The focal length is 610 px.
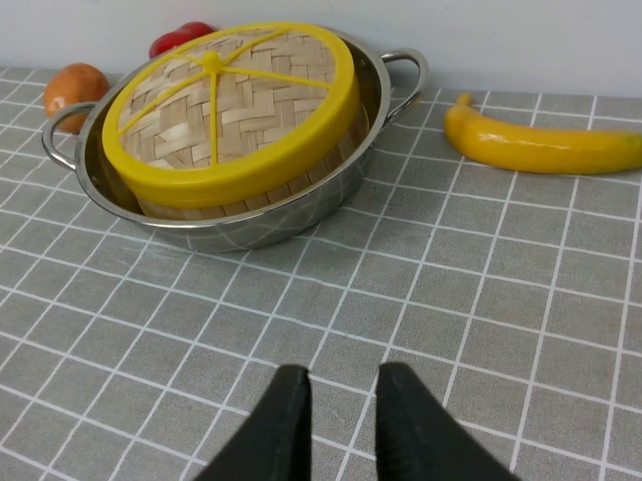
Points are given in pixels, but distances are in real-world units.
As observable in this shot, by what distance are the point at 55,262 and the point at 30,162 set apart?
0.184m

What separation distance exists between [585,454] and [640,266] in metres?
0.151

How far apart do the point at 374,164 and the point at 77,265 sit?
0.287m

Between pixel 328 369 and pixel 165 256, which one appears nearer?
pixel 328 369

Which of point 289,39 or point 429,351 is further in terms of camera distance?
point 289,39

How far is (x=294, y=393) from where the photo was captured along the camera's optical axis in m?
0.100

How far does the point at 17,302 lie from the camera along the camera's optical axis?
53.4 centimetres

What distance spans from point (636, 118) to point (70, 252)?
20.61 inches

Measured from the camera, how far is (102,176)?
0.528m

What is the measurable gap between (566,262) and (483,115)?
158mm

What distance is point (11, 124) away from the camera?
75.1cm

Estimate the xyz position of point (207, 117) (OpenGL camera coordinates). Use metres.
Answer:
(-0.089, 0.097, -0.481)

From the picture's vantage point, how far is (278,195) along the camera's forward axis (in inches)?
18.41

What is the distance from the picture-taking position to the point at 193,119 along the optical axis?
485mm

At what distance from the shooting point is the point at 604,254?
444mm

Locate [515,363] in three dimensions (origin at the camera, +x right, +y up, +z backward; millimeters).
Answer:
(128, -81, -400)

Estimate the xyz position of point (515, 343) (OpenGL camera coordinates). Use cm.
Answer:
(13.2, -6.9, -41.0)

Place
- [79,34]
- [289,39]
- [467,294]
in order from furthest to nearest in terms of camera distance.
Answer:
[79,34], [289,39], [467,294]

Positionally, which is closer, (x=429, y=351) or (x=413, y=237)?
(x=429, y=351)

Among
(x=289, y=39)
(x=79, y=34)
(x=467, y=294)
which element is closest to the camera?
(x=467, y=294)

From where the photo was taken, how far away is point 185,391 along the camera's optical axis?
0.436m

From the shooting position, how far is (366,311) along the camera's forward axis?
453mm

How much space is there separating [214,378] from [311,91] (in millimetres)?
235
